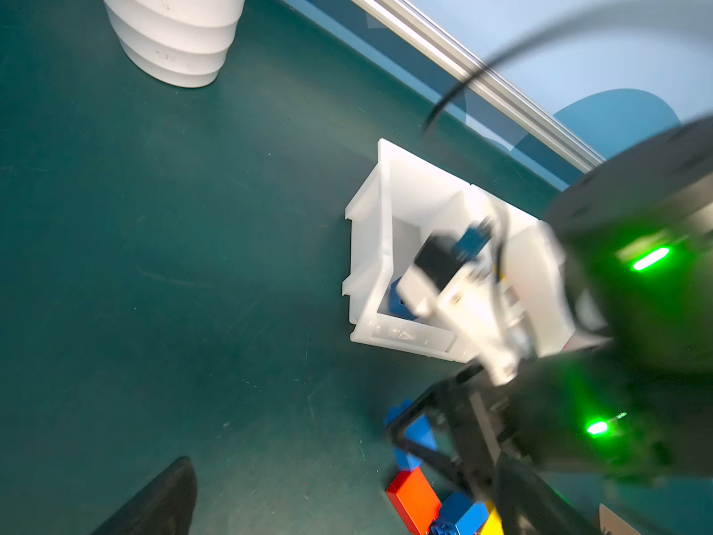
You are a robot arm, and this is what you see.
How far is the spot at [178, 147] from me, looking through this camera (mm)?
270 millimetres
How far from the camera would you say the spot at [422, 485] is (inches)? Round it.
10 inches
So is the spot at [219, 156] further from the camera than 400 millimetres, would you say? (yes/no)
no
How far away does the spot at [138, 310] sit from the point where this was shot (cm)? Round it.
20 centimetres
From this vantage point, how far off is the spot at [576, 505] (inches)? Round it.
13 inches
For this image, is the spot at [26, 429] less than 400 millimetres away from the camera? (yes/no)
yes
